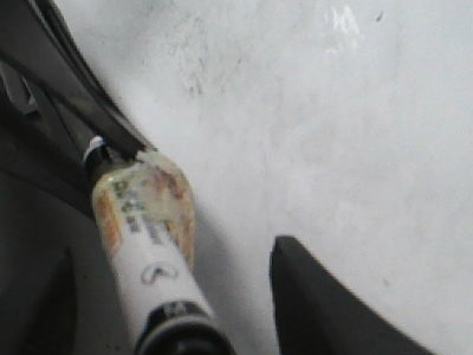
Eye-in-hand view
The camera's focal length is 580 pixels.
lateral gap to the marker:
Left: 0.3 in
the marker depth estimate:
5.4 in
